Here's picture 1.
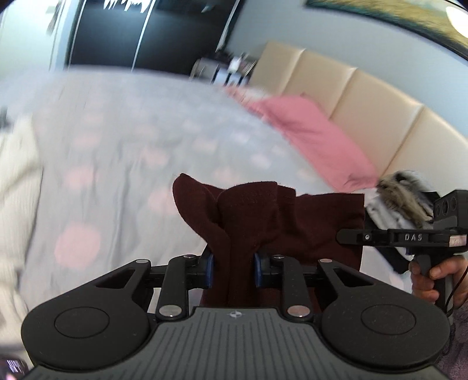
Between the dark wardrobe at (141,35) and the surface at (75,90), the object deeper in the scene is the dark wardrobe at (141,35).
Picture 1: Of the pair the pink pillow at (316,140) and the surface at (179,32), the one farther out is the surface at (179,32).
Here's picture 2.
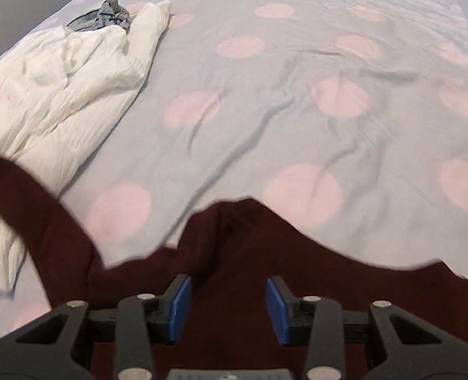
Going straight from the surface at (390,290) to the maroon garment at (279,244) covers four inches.
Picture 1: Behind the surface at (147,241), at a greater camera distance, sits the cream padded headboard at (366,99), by twenty-seven inches.
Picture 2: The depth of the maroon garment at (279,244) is ten inches.
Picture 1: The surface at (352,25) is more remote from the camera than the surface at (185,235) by twenty-six inches.
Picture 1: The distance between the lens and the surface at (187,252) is twelve inches.
